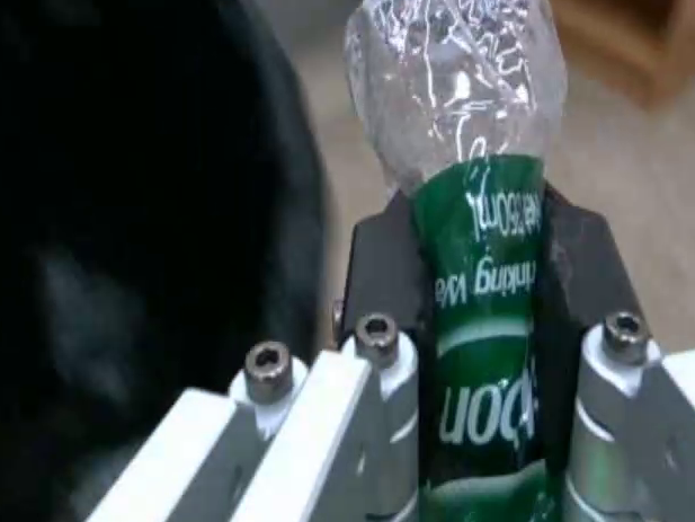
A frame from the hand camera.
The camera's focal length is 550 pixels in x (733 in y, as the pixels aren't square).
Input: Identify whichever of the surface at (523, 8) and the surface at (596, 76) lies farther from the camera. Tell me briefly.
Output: Probably the surface at (596, 76).
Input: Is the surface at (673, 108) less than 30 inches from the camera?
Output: Nope
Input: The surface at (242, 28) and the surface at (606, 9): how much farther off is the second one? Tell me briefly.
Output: Roughly 32.9 inches.
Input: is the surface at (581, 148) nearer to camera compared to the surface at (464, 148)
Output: Nope
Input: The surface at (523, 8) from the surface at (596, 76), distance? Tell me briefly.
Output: 40.4 inches or so.
